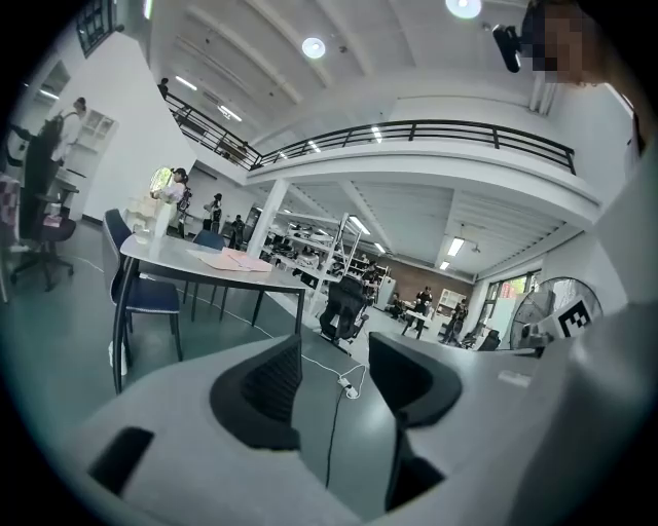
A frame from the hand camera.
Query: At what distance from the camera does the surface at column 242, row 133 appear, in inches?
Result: around 226.2 inches
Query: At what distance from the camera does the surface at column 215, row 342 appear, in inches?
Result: around 40.0 inches
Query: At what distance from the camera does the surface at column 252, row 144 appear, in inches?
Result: around 235.8 inches
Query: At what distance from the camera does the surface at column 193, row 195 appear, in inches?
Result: around 154.6 inches
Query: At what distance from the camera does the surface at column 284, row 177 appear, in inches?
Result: around 126.9 inches
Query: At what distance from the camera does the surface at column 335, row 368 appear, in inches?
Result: around 52.8 inches
